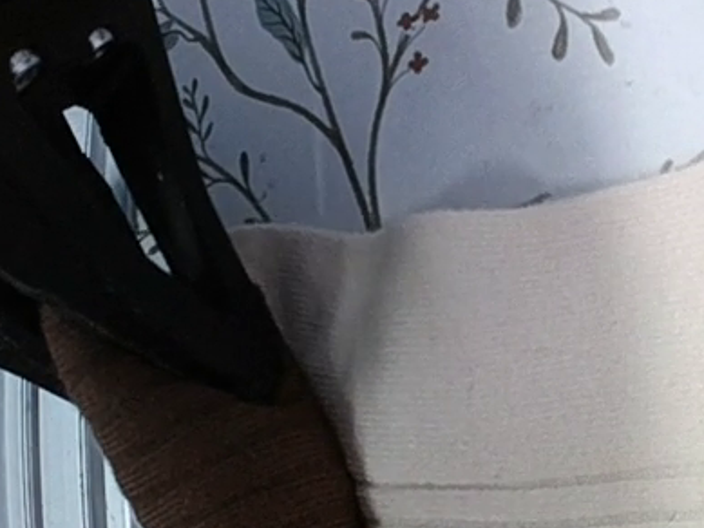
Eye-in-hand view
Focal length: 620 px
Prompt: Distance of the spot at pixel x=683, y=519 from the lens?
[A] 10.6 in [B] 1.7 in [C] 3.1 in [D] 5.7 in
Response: [C]

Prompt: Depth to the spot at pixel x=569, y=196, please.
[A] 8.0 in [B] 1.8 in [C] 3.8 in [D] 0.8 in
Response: [C]

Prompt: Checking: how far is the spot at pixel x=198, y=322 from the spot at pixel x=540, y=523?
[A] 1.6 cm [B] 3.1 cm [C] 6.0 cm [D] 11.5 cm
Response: [C]

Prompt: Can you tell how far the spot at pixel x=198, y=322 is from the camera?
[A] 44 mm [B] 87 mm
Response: [B]

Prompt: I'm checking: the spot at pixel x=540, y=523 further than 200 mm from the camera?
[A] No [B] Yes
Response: [A]

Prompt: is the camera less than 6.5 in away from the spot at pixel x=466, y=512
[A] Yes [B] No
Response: [A]

